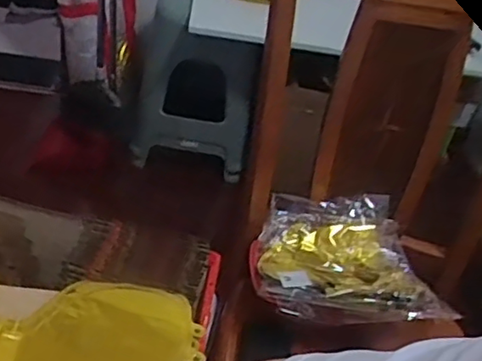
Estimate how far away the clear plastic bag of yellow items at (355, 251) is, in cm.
99.8
